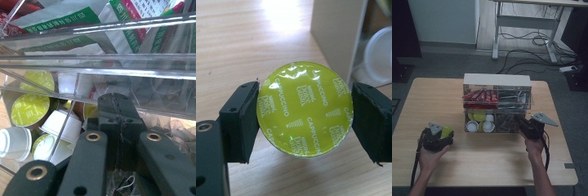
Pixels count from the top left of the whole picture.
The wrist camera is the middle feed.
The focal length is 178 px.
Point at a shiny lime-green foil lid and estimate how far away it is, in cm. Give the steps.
Position in the image: (305, 110)
Endpoints: (256, 109), (353, 109)
Span in pixels = 353 − 256 = 97 px
Actual span ≈ 4.8 cm
Distance from the camera = focal length × actual span ÷ span in pixels = 178 × 4.8 ÷ 97 = 8.8 cm
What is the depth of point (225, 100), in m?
0.195
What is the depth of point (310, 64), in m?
0.093
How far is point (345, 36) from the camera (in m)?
0.179
